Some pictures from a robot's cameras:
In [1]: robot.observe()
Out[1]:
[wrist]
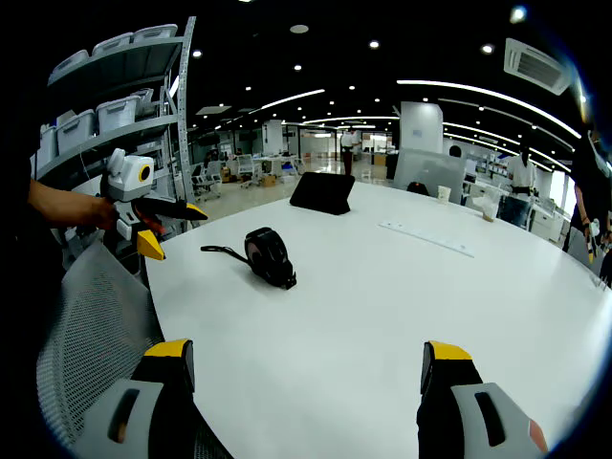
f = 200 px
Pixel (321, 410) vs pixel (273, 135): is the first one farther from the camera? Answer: no
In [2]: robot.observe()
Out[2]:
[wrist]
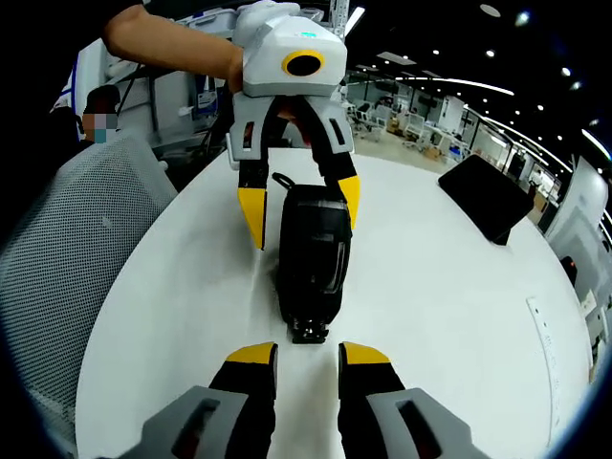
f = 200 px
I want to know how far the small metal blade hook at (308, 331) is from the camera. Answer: about 0.132 m
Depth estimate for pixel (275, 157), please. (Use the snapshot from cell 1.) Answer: about 4.462 m
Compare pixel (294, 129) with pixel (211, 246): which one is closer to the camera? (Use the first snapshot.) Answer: pixel (211, 246)
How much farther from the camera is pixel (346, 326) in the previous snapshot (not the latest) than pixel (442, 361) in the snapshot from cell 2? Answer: 0.125 m
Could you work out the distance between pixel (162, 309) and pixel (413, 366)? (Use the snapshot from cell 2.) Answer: about 0.223 m
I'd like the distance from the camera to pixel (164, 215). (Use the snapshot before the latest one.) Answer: about 0.276 m
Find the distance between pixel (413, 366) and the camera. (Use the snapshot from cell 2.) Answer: about 0.127 m
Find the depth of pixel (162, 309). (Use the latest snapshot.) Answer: about 0.142 m
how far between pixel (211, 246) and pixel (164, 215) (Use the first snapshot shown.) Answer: about 0.188 m
